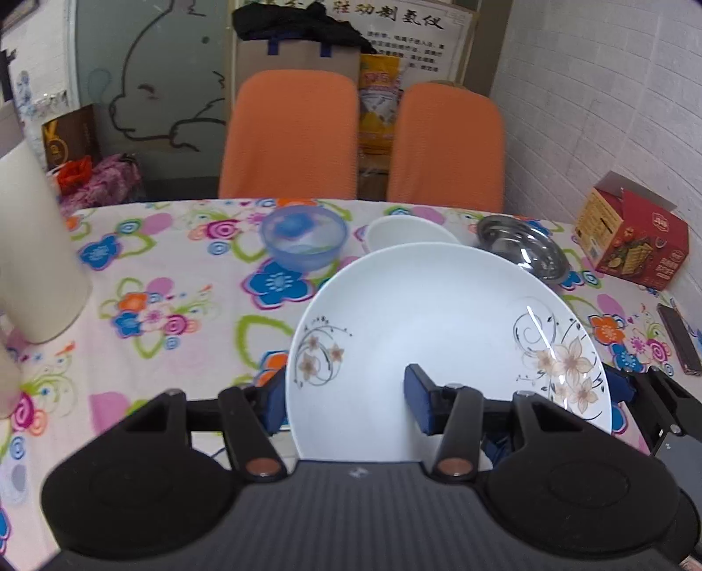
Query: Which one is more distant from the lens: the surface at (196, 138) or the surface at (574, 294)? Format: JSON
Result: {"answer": "surface at (196, 138)"}
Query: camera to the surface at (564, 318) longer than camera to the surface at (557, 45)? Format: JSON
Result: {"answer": false}
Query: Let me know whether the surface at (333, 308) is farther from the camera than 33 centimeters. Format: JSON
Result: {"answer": false}
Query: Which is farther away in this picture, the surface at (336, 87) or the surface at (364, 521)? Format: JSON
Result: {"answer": "surface at (336, 87)"}
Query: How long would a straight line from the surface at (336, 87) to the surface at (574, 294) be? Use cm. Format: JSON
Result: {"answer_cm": 72.8}
